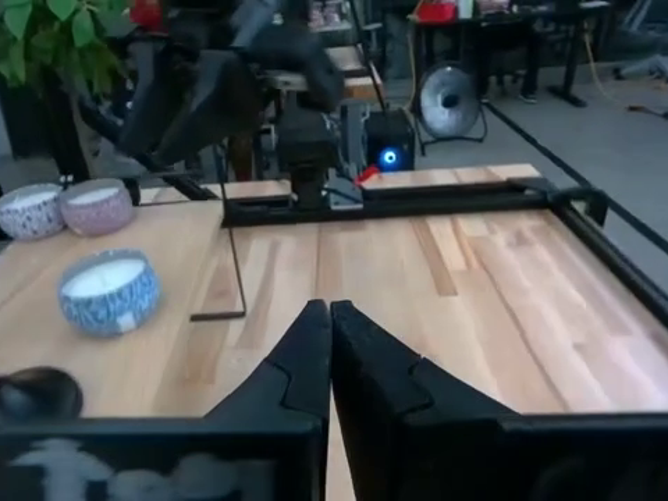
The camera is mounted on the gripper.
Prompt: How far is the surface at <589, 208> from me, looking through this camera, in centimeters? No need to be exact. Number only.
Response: 68

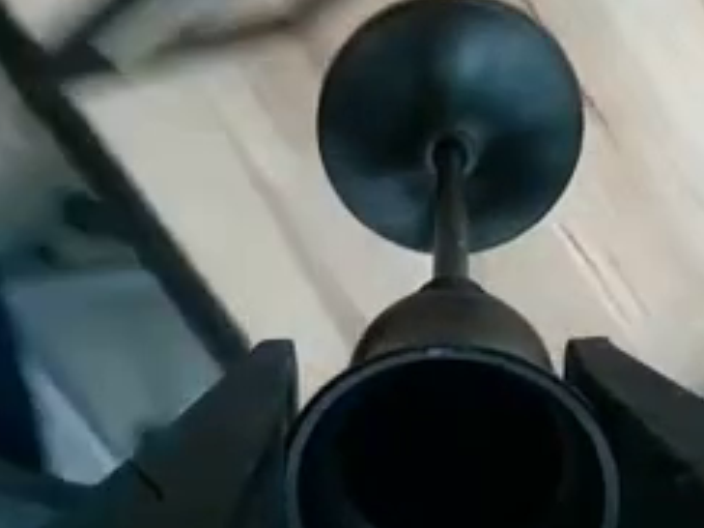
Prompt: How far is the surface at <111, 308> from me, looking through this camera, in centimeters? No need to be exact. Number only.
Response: 150

